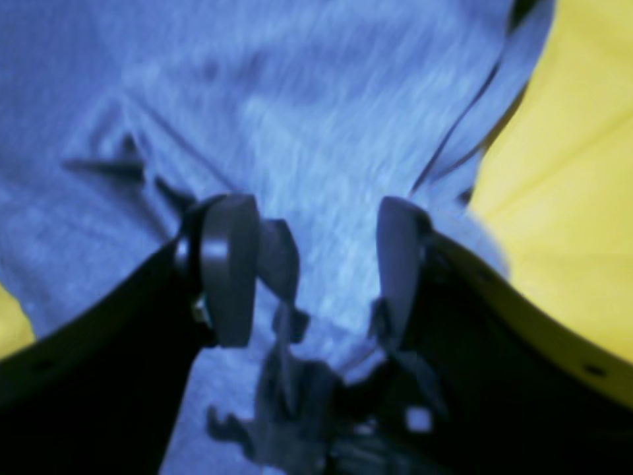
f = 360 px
Q: Find the distance between the spot at (570, 148) and the camera. Answer in cm. Format: JSON
A: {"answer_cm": 16}
Q: Find the distance between the t-shirt @ (284, 99) and the camera. Answer in cm. Format: JSON
A: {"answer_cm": 19}
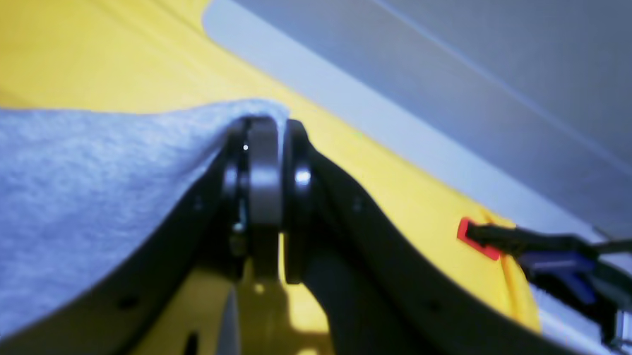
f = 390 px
Q: Find the distance between the spot at (439, 250) and the camera. Answer in cm. Format: JSON
A: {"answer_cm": 43}
Q: Find the distance between the spot at (628, 190) and the camera. Answer in cm. Format: JSON
A: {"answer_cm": 47}
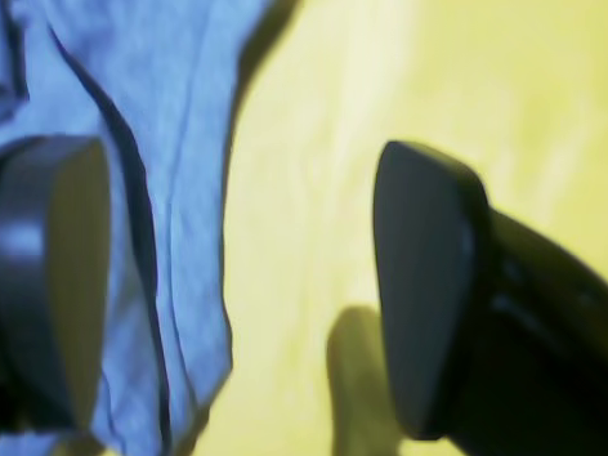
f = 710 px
Q: Find the distance between the spot at (161, 376) and the camera. Answer in cm. Format: JSON
A: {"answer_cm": 25}
Q: Find the distance between the spot at (384, 398) and the camera. Answer in cm. Format: JSON
A: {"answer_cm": 25}
